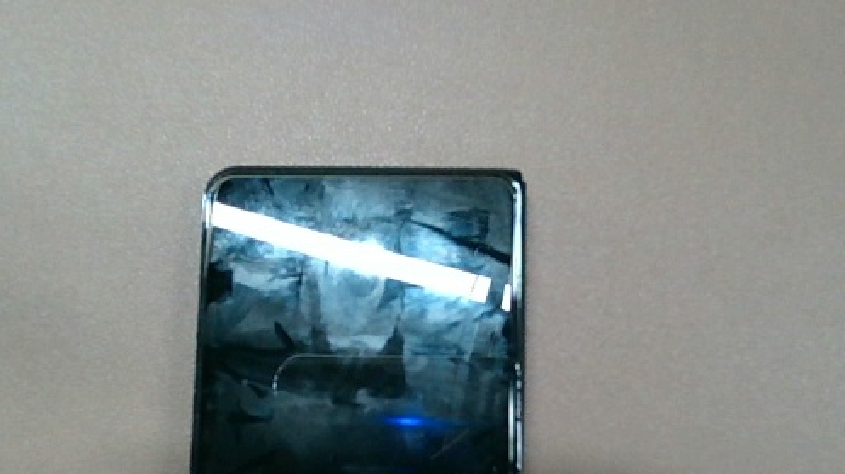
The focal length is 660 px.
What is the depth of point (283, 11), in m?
0.158
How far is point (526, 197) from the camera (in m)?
0.147
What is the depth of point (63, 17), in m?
0.159
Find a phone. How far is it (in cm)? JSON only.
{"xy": [357, 462], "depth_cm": 14.0}
